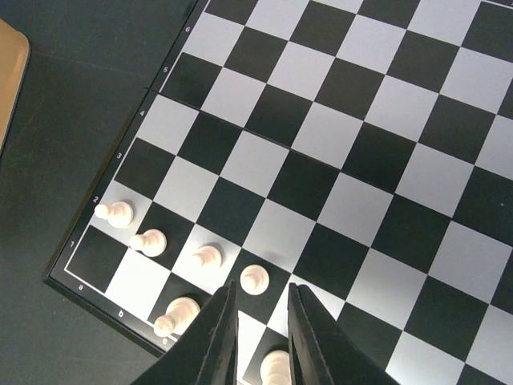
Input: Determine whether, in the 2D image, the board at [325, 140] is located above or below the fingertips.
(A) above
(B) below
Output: A
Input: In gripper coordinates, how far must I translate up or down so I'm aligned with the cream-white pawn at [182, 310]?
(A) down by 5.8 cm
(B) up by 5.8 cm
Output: A
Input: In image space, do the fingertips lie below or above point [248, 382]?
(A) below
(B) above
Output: B
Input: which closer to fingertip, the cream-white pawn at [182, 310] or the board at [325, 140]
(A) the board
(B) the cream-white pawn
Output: B
